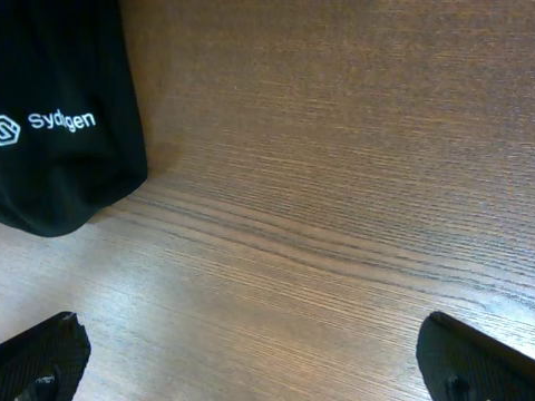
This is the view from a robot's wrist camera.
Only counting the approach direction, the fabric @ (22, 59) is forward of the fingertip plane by 19 centimetres.
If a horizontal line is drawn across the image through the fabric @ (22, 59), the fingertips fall below it.
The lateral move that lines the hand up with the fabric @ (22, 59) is 16 centimetres to the left.
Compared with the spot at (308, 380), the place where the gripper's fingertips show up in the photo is higher.
